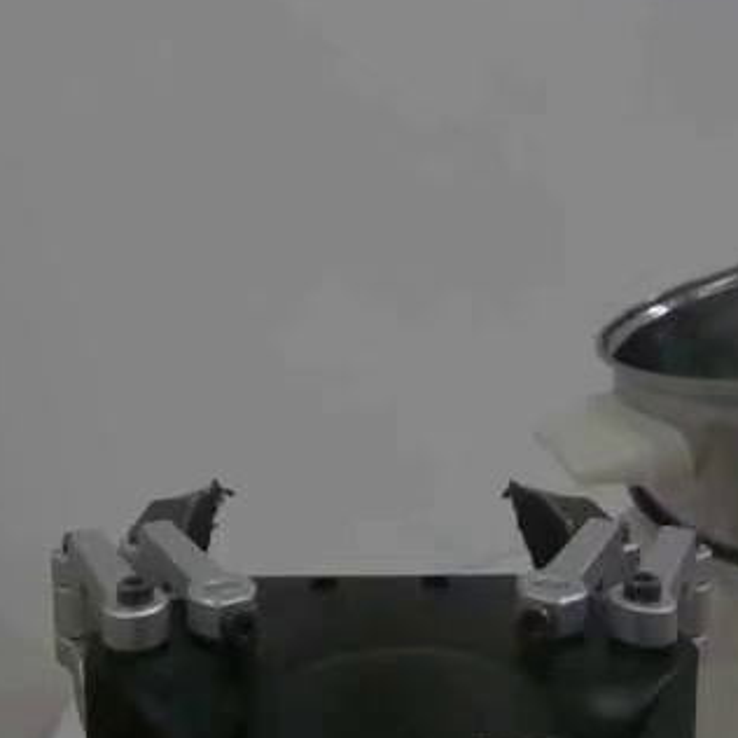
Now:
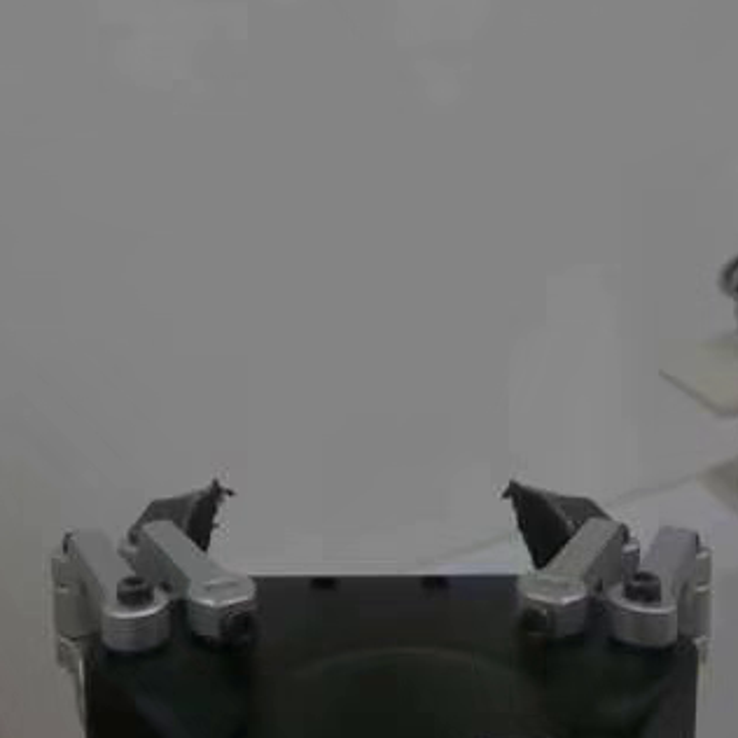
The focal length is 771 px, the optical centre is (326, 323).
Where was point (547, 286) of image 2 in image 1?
[456, 330]
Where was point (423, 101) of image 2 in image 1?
[333, 142]
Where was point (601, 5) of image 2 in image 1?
[510, 54]
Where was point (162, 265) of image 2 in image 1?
[63, 300]
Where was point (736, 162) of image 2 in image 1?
[642, 212]
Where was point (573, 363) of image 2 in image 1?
[481, 407]
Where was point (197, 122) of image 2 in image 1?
[101, 156]
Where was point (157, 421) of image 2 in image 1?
[56, 461]
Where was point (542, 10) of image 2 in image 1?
[452, 56]
